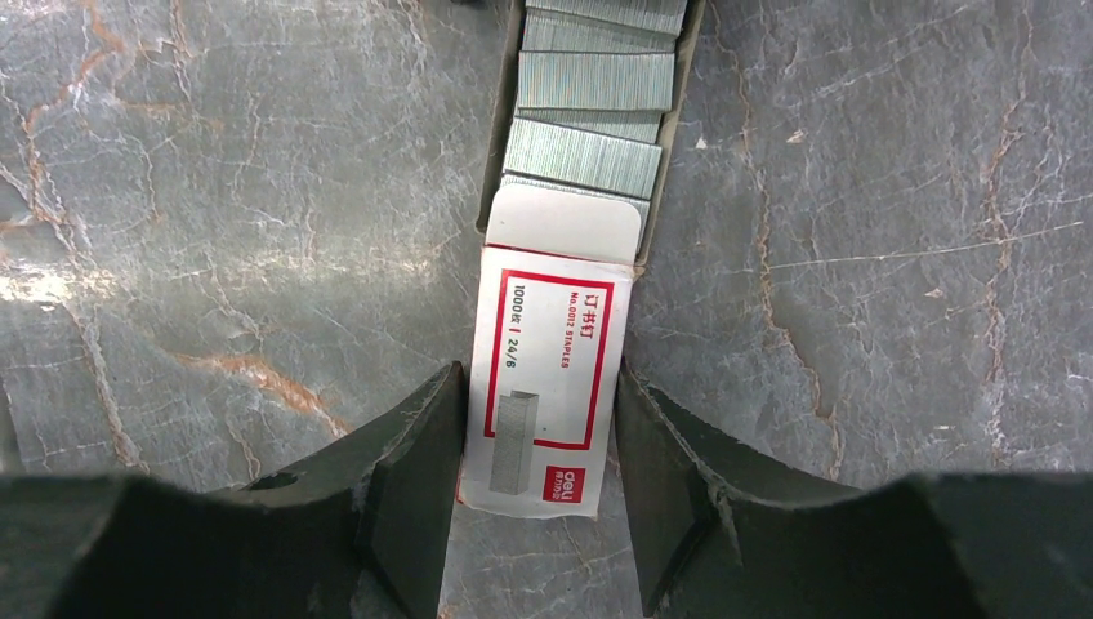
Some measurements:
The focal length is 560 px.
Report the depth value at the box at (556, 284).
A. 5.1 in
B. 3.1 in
A. 5.1 in
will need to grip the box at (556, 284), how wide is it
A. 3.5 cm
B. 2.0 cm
A. 3.5 cm
